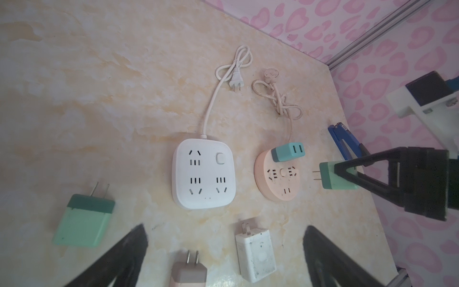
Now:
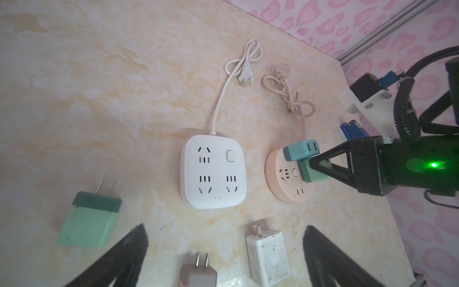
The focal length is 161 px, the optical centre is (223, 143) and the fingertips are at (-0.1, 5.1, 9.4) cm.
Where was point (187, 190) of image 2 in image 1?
[178, 191]
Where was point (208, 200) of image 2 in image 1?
[198, 200]
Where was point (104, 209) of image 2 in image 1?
[98, 210]
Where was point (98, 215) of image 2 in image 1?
[93, 216]
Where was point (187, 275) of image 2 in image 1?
[178, 272]
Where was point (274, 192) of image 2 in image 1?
[262, 192]
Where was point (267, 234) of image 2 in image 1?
[255, 232]
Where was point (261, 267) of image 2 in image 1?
[249, 263]
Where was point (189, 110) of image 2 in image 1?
[180, 115]
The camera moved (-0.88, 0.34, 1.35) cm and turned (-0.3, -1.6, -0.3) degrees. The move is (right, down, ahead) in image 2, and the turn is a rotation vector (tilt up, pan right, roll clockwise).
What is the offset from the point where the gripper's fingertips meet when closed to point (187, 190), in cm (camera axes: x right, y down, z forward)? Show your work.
Match in image 1: (178, 191)
Lens distortion: small
Corrected for the turn = (178, 191) rotated by (0.3, 1.6, 0.3) degrees = (183, 190)
Disparity in x = 183 − 187 = -4 px, too small to triangulate
Depth by eye ≈ 20.7 cm
Right of the camera ≈ -4.7 cm
Down from the camera ≈ 5.6 cm
Offset = (right, down, depth) − fingertips = (-4.7, 5.6, 20.7) − (-0.1, 5.1, 9.4) = (-4.6, 0.5, 11.3) cm
Between the fingers? no
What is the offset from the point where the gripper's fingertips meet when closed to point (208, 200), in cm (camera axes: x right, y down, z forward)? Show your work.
Match in image 1: (198, 200)
Lens distortion: small
Corrected for the turn = (198, 200) rotated by (0.3, 1.6, 0.3) degrees = (202, 199)
Disparity in x = 202 − 208 = -6 px, too small to triangulate
Depth by eye ≈ 21.4 cm
Right of the camera ≈ -2.0 cm
Down from the camera ≈ 7.0 cm
Offset = (right, down, depth) − fingertips = (-2.0, 7.0, 21.4) − (-0.1, 5.1, 9.4) = (-1.9, 1.9, 12.0) cm
Between the fingers? no
